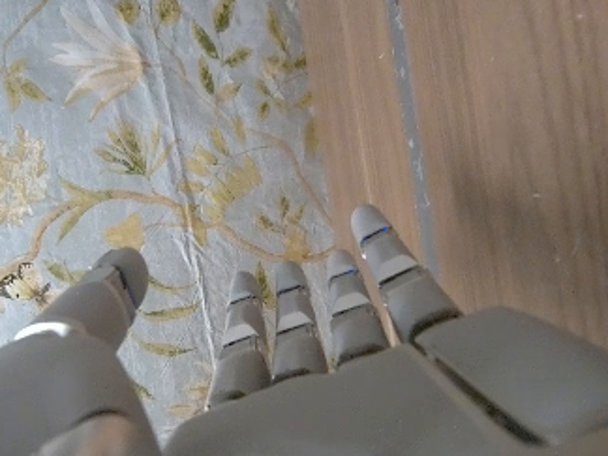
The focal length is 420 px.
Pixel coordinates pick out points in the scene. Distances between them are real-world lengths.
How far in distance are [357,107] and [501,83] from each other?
18.5 centimetres

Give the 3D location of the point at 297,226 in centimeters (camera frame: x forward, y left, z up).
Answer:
(49.0, 1.1, 0.1)

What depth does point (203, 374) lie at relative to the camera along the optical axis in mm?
439

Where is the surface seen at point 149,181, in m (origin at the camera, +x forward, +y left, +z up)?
(0.444, 0.172, 0.047)

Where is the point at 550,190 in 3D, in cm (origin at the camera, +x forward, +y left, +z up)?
(16.5, -8.4, 1.1)

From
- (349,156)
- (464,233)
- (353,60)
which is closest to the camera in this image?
(464,233)

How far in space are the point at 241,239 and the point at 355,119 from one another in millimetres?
176

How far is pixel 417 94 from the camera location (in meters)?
0.253

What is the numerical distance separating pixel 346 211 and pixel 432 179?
0.191 metres

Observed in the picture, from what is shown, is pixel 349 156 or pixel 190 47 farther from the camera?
pixel 190 47

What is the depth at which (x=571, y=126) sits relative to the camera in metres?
0.152

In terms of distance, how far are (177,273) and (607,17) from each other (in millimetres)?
388

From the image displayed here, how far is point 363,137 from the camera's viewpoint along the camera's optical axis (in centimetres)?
35.4

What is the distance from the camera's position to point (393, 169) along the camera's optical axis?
12.01 inches

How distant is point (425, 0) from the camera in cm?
23.2

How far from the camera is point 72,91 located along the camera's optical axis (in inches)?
17.23

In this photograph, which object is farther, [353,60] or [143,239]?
[143,239]

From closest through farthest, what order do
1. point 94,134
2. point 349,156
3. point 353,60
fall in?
1. point 353,60
2. point 349,156
3. point 94,134

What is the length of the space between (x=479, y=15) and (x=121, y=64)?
0.390 meters

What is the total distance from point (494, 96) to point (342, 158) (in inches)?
9.37

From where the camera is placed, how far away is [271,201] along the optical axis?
482 mm

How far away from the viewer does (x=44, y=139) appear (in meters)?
0.422
